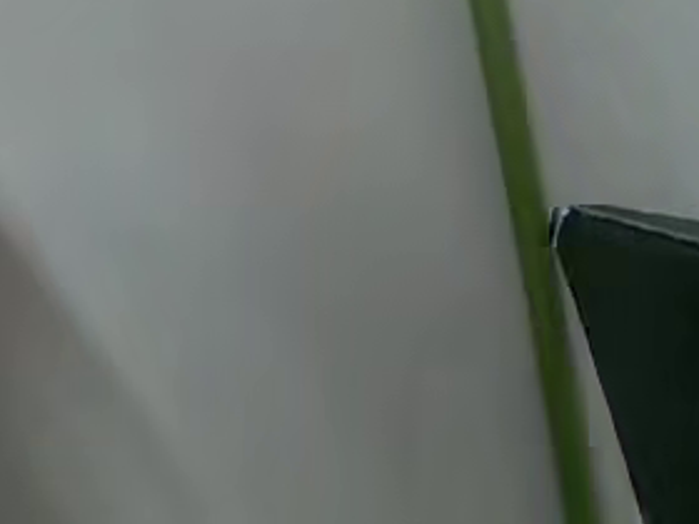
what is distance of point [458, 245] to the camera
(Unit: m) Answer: 0.112
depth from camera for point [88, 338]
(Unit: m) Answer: 0.108
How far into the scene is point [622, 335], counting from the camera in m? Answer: 0.096
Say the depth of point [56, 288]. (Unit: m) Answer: 0.108
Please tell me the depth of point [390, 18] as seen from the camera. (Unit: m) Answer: 0.114
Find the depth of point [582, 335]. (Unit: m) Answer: 0.109
